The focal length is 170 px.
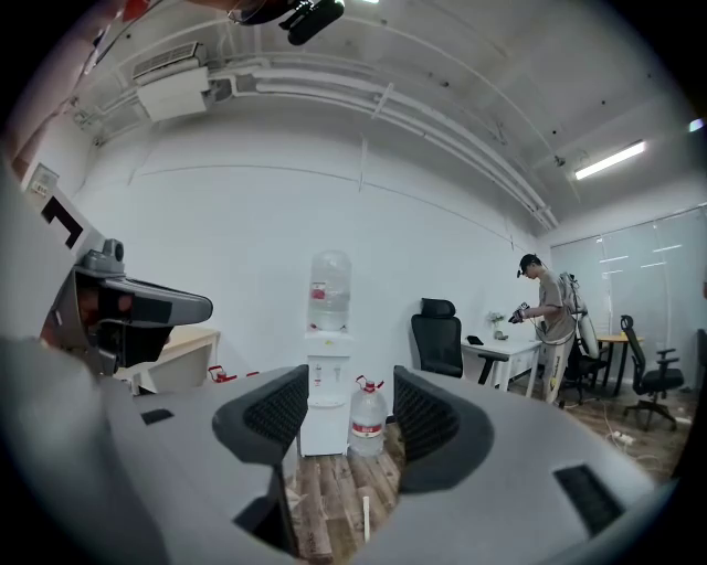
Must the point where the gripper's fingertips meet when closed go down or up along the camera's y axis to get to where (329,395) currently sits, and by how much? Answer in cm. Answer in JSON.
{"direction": "down", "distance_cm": 57.1}

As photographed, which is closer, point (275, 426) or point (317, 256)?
point (275, 426)

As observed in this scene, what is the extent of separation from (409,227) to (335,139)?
1.14 meters

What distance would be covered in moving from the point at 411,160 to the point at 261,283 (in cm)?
193.3

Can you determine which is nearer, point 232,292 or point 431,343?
point 232,292

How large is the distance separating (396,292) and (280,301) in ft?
2.86

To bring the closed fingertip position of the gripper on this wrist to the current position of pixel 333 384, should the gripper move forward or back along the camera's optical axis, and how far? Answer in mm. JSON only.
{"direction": "forward", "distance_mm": 764}

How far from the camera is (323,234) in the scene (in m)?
1.20

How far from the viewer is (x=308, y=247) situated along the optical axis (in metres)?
1.16

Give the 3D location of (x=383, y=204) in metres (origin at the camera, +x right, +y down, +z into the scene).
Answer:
(0.278, -0.721, 1.370)

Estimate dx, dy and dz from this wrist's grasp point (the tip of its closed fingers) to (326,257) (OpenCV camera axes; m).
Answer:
(-0.144, -0.221, 0.852)

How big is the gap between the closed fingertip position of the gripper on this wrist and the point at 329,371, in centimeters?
88.3

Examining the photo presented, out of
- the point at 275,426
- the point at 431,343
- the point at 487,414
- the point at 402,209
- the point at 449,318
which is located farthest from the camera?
the point at 402,209

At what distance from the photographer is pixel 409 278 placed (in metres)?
1.35

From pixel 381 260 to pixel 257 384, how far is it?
4.220 ft

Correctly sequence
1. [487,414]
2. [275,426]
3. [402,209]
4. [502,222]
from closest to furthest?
[487,414] < [275,426] < [402,209] < [502,222]

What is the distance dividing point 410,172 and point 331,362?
1.88m

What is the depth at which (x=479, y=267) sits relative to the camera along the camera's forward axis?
1628mm

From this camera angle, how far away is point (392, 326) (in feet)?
4.17

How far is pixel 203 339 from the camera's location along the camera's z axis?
769 millimetres

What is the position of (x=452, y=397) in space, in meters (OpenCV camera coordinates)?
(0.048, 0.053, 0.064)

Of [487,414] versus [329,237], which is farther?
[329,237]

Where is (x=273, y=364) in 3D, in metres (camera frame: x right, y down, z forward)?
(-0.537, 0.534, 1.017)

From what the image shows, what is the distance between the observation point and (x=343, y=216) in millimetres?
1257

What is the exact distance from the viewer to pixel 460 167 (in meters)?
1.77

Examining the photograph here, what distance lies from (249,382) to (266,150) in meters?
1.79

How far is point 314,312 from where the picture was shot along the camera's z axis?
95.9 centimetres
